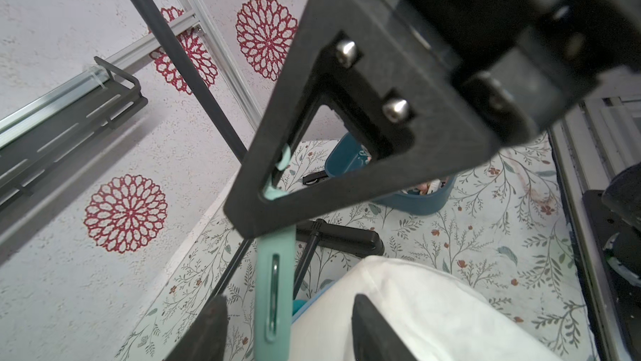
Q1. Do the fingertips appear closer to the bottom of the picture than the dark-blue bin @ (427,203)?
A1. Yes

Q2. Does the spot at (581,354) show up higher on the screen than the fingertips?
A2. No

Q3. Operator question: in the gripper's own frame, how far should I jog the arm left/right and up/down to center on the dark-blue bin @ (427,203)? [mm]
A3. Right: 217 mm, down: 132 mm

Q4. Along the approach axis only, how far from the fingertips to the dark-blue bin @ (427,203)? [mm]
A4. Approx. 267 mm

